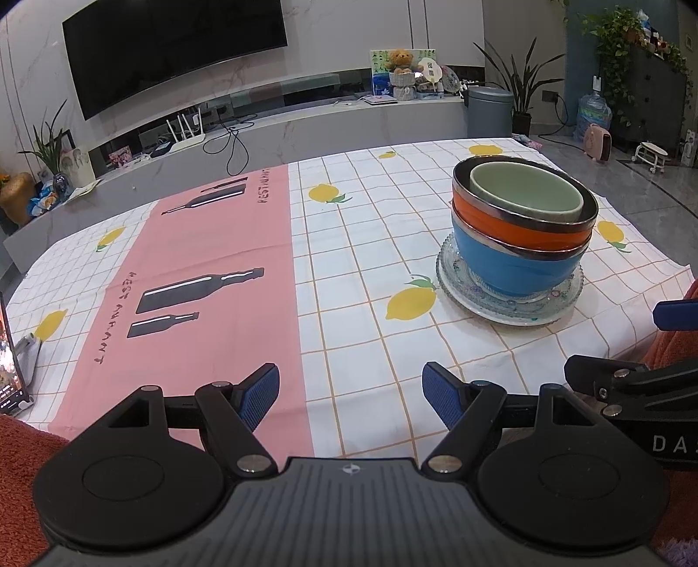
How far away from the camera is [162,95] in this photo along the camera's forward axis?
1.338 metres

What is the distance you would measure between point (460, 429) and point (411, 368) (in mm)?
183

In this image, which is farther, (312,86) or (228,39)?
(312,86)

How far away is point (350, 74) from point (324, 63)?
17.6cm

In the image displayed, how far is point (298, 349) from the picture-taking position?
0.925ft

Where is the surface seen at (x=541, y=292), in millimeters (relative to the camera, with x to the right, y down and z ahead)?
(173, 0, 260)

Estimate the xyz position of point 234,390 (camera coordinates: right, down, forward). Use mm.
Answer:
(-39, 33, 101)

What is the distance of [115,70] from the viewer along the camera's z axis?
3.523 feet

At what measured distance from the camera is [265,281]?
1.175ft

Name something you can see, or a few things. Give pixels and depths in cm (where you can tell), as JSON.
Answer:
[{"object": "stand", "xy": [30, 359]}, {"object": "blue bowl", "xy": [511, 265], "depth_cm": 22.0}, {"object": "pink panel", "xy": [210, 279], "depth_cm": 37.4}]

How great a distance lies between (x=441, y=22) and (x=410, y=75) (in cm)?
46.0

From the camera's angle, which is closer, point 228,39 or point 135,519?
point 135,519

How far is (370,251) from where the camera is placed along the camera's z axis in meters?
0.377

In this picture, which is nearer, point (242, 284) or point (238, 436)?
point (238, 436)

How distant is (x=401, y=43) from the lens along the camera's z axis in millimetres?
1432

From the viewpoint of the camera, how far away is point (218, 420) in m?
0.076

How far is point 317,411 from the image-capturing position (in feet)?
0.769

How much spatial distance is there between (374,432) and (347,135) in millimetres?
1586
